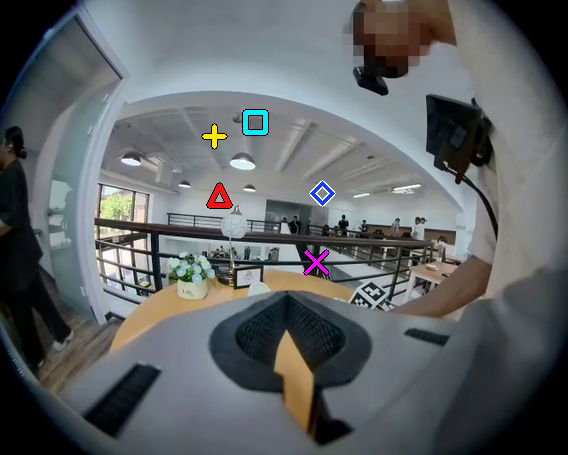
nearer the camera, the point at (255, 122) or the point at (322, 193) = point at (255, 122)
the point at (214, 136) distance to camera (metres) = 3.26
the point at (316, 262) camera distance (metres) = 1.05
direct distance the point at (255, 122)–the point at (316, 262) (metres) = 3.42
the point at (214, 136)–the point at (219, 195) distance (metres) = 2.66
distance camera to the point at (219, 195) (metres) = 5.42
